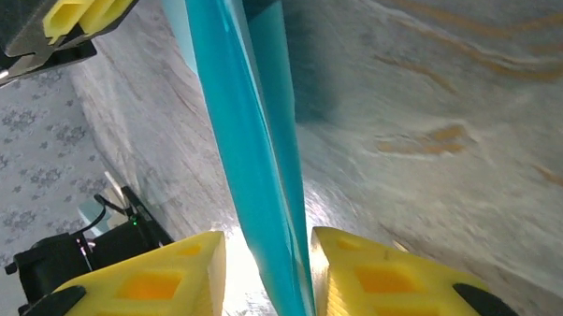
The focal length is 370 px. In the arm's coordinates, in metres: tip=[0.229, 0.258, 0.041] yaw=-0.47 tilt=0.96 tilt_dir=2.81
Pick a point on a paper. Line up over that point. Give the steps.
Paper: pixel (237, 99)
Where the gripper would land: (298, 227)
Gap right in the picture ≈ -0.020 m
Gap up in the picture ≈ 0.033 m
Picture right, in the arm's axes = (cos(yaw), sin(yaw)) = (cos(-0.47), sin(-0.47)) = (0.892, -0.453)
Picture up, in the arm's axes = (-sin(yaw), cos(yaw)) = (0.453, 0.892)
Move = gap right × picture right + gap up × picture up = -0.020 × (0.892, -0.453) + 0.033 × (0.453, 0.892) = (-0.003, 0.038) m
Goal = tip + move = (0.229, 0.258) + (-0.003, 0.038) = (0.226, 0.296) m
Distance to move = √((-0.003)² + 0.038²) = 0.038 m
Lined up before moving (within 0.02 m)? 0.038 ≥ 0.02, so no
